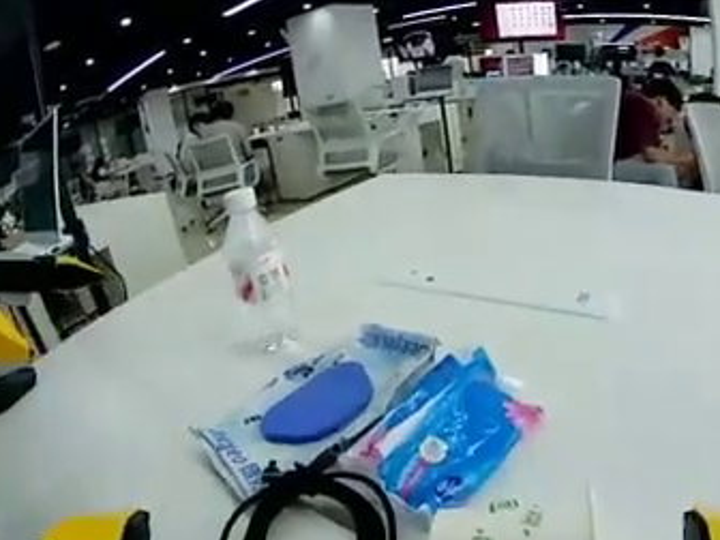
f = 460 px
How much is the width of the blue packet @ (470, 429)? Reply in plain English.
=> Looks like 6.5 centimeters.
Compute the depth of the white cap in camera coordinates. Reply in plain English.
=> It's roughly 43.3 centimeters from the lens.
